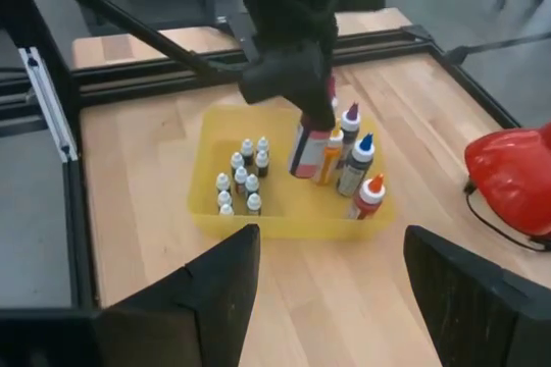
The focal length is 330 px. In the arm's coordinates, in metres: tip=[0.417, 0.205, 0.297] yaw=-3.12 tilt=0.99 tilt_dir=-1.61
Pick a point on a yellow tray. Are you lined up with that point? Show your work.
Yellow tray: pixel (304, 207)
Spot straight below the gripper: (293, 364)
Gap right in the picture: about 0.011 m
Gap up in the picture: about 0.200 m
Picture right, in the arm's axes = (cos(yaw), sin(yaw)) = (cos(-3.12), sin(-3.12)) = (-1.000, -0.022)
Picture up, in the arm's axes = (-sin(yaw), cos(yaw)) = (0.022, -1.000)
Move = gap right * picture right + gap up * picture up = 0.011 * (-1.000, -0.022) + 0.200 * (0.022, -1.000) = (-0.007, -0.200) m
New position = tip + move = (0.417, 0.205) + (-0.007, -0.200) = (0.410, 0.005) m
Distance to move = sqrt((-0.007)^2 + (-0.200)^2) = 0.200 m
Lined up (within 0.02 m)? 0.200 >= 0.02, so no
